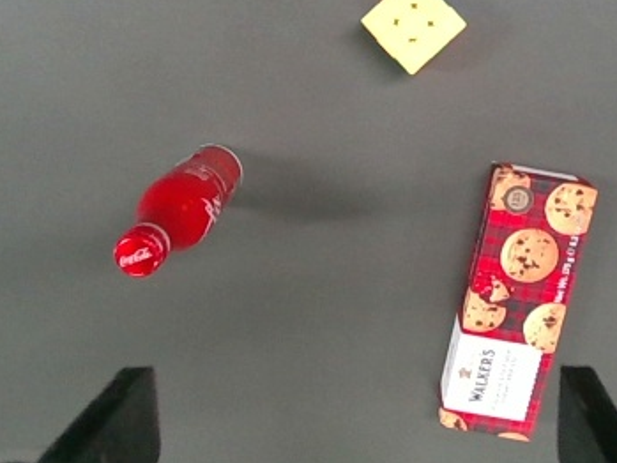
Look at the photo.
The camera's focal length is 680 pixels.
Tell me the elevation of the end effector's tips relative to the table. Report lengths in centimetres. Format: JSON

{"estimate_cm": 42.8}

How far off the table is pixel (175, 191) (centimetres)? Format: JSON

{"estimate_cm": 11.5}

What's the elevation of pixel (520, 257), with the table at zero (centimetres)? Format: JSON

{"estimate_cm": 4.0}

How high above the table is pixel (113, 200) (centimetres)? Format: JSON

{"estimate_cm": 0.0}

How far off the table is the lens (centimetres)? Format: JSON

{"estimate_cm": 56.7}

